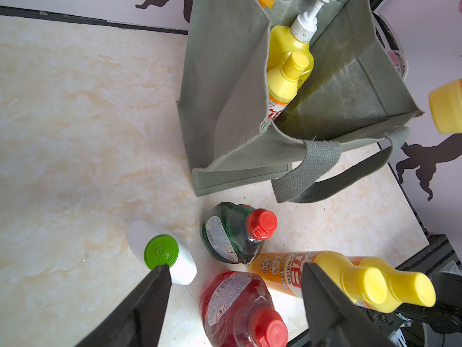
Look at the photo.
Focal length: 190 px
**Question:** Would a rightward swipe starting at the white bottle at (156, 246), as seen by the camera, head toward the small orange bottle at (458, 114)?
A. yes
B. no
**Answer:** A

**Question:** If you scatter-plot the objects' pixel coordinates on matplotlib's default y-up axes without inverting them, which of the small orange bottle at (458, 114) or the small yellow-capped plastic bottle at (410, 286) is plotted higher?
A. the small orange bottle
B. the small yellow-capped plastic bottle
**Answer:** B

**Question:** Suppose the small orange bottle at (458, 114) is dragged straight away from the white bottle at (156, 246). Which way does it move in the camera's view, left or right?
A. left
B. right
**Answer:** B

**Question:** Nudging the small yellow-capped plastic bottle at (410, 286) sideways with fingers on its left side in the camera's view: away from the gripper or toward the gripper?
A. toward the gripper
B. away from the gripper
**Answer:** B

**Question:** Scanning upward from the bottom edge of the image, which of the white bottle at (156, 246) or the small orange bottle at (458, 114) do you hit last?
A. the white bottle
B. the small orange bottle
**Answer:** B

